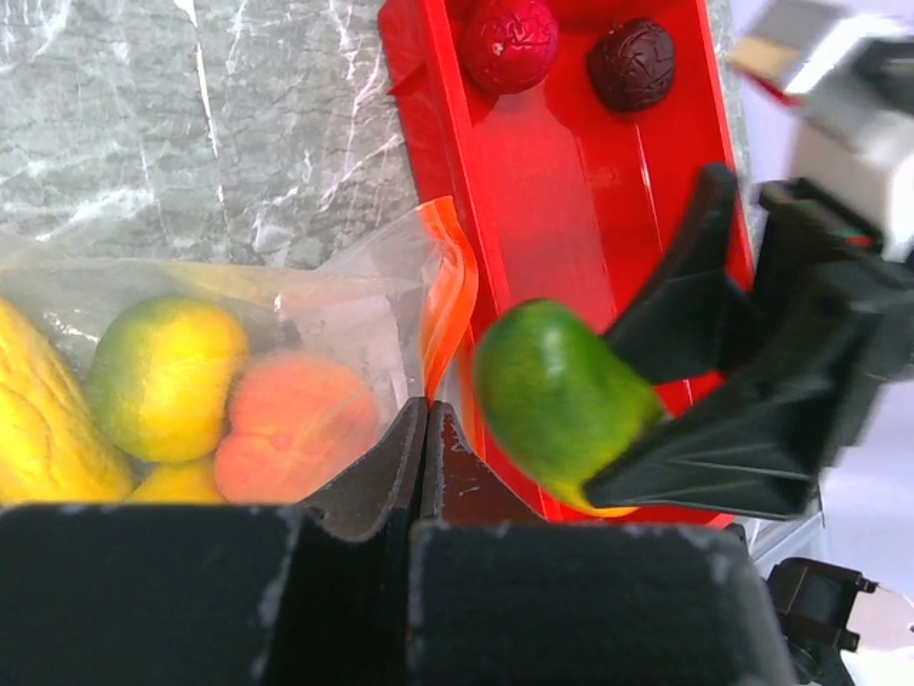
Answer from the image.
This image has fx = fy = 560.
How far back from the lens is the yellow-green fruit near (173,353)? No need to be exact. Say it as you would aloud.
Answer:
twenty-five centimetres
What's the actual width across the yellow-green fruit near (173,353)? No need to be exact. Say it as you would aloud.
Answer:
six centimetres
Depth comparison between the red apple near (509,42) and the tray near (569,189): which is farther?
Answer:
the tray
